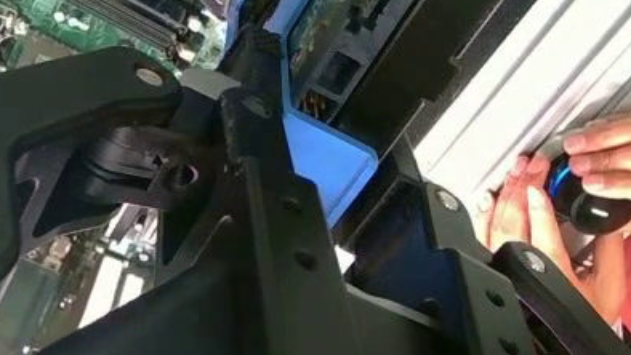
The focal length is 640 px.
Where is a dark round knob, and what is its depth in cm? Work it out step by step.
Location: (593, 213)
Edges: (548, 177), (621, 227)
Span in the image = sqrt((621 - 548)^2 + (227 - 177)^2) = 88 px
Real span ≈ 5.9 cm
Depth = focal length * real span / span in the image = 640 * 5.9 / 88 = 42.9 cm
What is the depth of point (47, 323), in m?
0.422
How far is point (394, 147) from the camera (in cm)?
13.6
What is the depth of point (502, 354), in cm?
8.1
